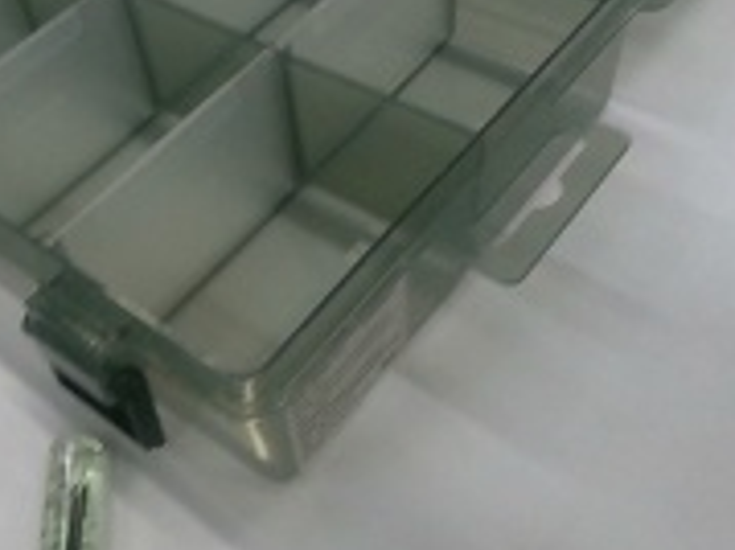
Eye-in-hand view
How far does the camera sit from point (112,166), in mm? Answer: Close to 222 millimetres.
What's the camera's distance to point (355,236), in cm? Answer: 20.4 centimetres.
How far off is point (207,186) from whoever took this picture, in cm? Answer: The camera is 18.3 centimetres from point (207,186).
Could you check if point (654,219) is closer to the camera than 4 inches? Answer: no
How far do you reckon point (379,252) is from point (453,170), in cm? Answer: It comes to 2.1 centimetres.
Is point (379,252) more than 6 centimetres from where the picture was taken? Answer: yes
